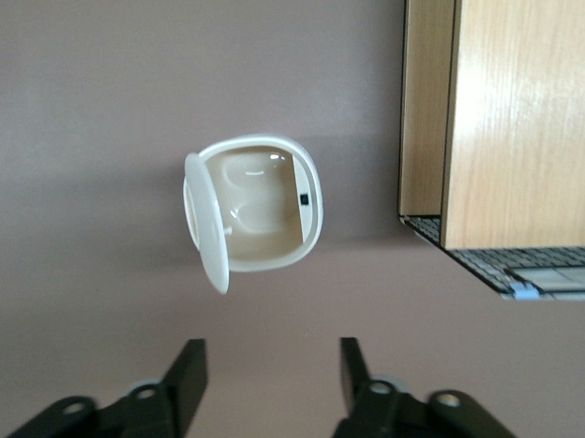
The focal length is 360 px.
Quick one: depth of pixel (94,96)? Use cm. Leave out the unit. 45.9
Depth-wise, pixel (32,317) or pixel (546,154): which comes first? pixel (546,154)
At what distance from the camera does pixel (188,335) appear? Use cm. Leave out the unit. 53.1
Quick one: depth of pixel (295,416)? Use cm. Leave out the unit. 56.1
Depth estimate for pixel (121,260), please. Use cm. Leave out the unit. 50.6
